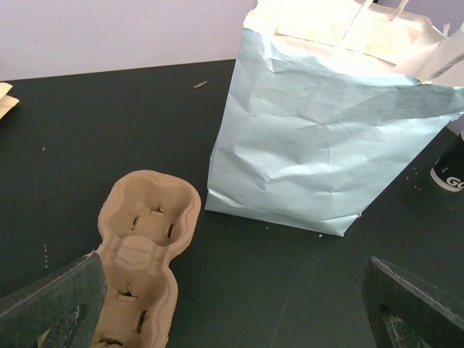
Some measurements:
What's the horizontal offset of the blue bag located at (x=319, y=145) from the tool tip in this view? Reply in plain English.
It's 3.0 inches to the right.
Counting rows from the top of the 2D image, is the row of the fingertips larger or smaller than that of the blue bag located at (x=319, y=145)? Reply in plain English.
The row number is larger for the fingertips.
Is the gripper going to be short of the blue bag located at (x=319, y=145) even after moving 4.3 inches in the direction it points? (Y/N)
Y.
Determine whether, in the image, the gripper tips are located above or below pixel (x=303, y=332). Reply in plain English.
In the image, the gripper tips are above pixel (x=303, y=332).
